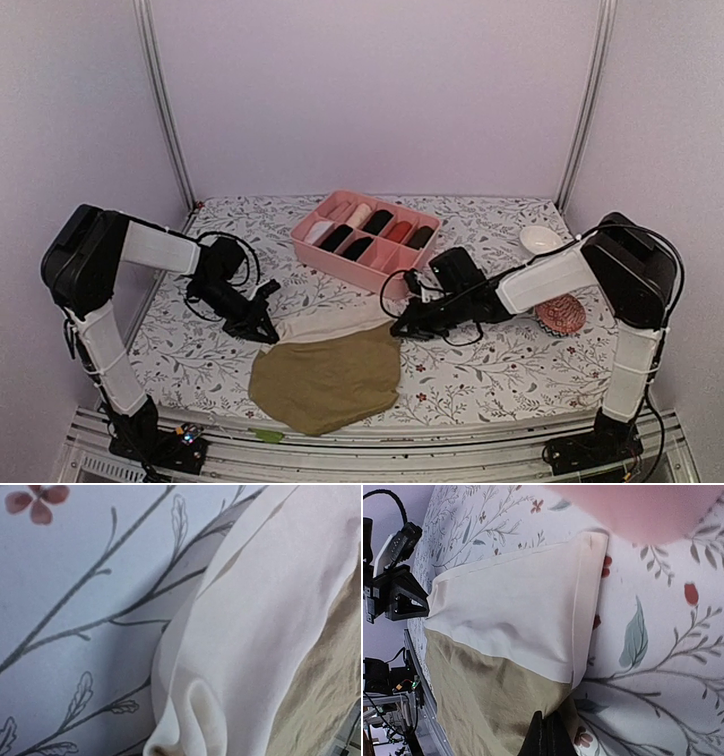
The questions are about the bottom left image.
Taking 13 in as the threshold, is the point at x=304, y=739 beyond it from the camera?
no
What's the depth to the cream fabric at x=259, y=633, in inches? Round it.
The depth is 4 in.
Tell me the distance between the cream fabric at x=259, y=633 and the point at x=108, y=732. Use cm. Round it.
Around 7 cm, point to point.
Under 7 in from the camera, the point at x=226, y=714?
yes
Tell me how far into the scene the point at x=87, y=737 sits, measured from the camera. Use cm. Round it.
The camera is 7 cm from the point at x=87, y=737.
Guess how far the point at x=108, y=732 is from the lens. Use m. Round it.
Approximately 0.07 m.
